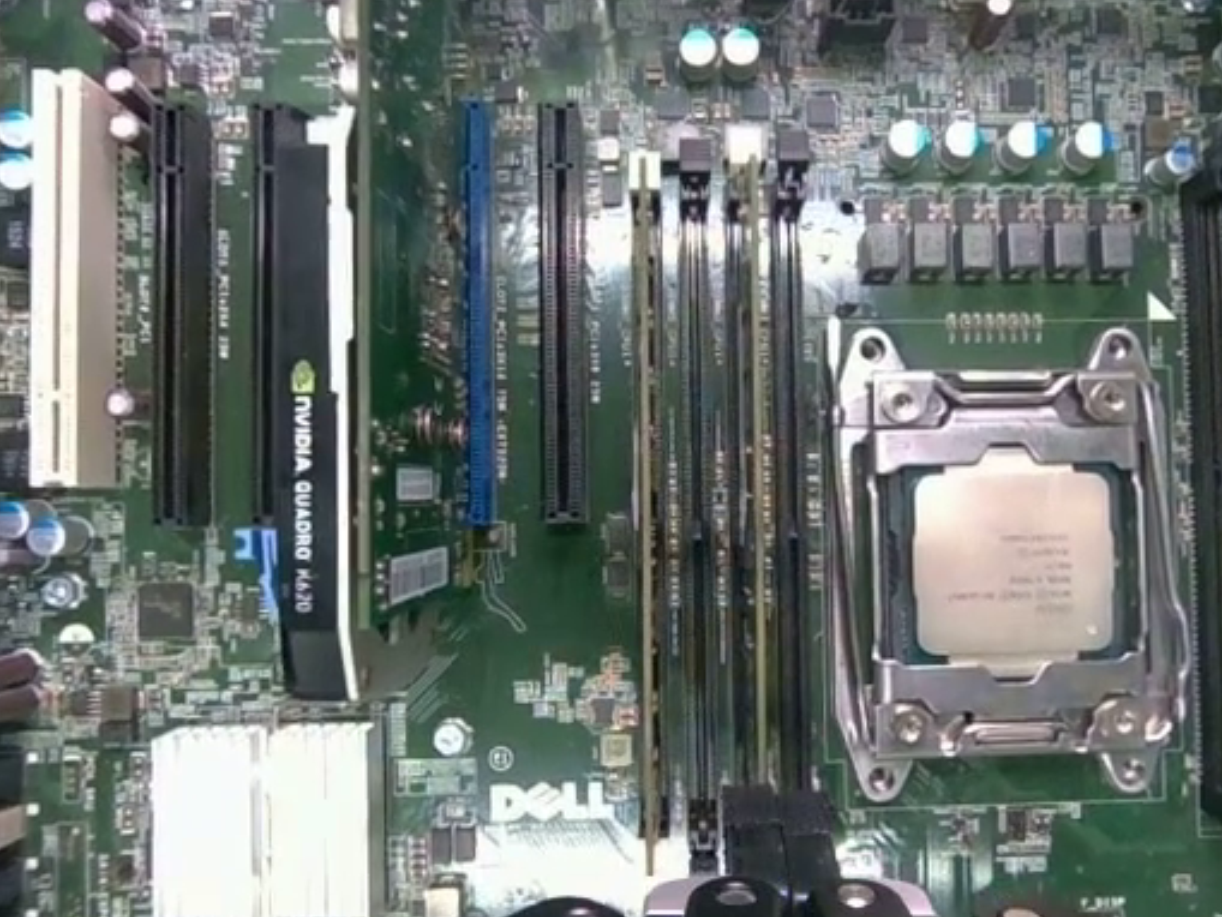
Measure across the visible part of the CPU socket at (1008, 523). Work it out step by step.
Real size ≈ 8.3 cm
Endpoints: (1008, 373), (1008, 754)
Size in pixels = 754 − 373 = 381 px
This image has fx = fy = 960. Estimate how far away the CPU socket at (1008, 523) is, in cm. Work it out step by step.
Depth = focal length × real size / size in pixels = 960 × 8.3 / 381 = 20.9 cm
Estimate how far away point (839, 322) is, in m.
0.21
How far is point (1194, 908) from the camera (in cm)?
20.9
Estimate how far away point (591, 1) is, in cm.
21.2
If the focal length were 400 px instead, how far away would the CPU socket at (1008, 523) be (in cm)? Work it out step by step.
Depth = focal length × real size / size in pixels = 400 × 8.3 / 381 = 8.7 cm
